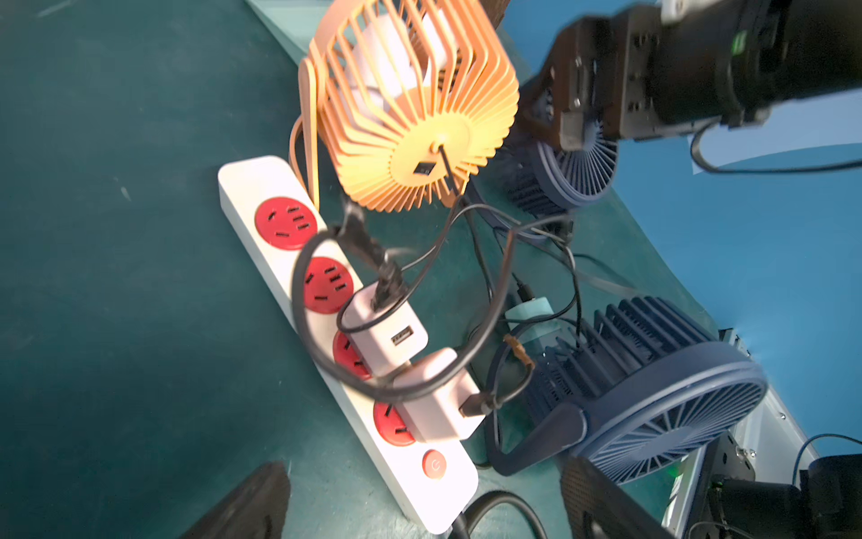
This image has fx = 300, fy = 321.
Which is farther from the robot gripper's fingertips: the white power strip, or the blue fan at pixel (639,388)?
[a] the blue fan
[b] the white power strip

b

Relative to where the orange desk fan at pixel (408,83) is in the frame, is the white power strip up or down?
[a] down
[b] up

a

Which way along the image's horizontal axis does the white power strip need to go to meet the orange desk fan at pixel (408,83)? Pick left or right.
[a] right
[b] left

a

